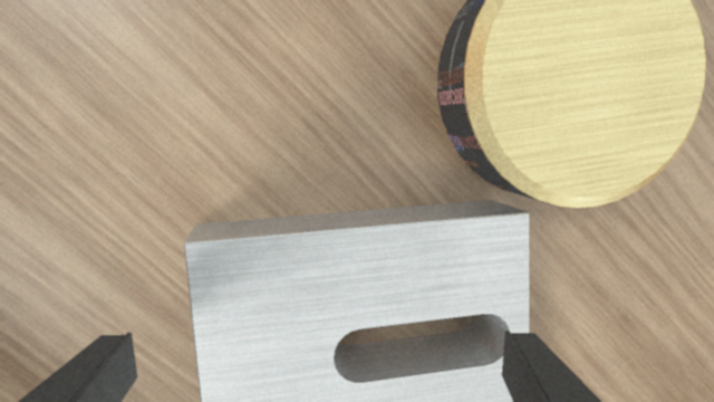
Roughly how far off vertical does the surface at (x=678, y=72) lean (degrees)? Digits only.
90

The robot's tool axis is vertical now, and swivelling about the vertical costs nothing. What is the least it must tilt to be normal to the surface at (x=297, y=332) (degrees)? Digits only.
0

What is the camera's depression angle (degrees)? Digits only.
77

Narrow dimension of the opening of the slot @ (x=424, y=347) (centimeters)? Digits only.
1.9

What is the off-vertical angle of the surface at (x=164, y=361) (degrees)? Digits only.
90

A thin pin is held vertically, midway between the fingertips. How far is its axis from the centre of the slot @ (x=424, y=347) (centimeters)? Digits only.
4.1

